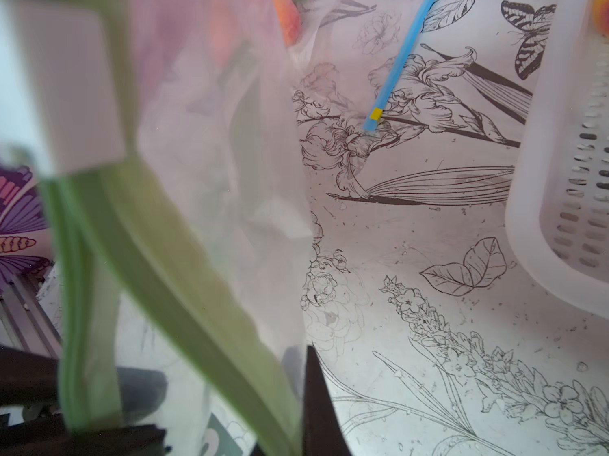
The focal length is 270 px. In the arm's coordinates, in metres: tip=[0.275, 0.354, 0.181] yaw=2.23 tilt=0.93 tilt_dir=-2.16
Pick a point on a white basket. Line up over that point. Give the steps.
White basket: pixel (602, 206)
Going straight down, the gripper lands at: (301, 364)
Error right in the image ≈ 0.176 m
Error up in the image ≈ 0.093 m
Image right, in the arm's axes = (cos(yaw), sin(yaw)) = (cos(2.23), sin(2.23)) = (-0.612, 0.790)
Image up, in the arm's axes = (-sin(yaw), cos(yaw)) = (-0.790, -0.612)
Move = error right * image right + error up * image up = 0.176 * (-0.612, 0.790) + 0.093 * (-0.790, -0.612) = (-0.181, 0.082) m
Goal = tip + move = (0.275, 0.354) + (-0.181, 0.082) = (0.094, 0.436) m
Length of the move = sqrt((-0.181)^2 + 0.082^2) = 0.199 m
Already lined up (within 0.02 m)? 0.199 >= 0.02, so no
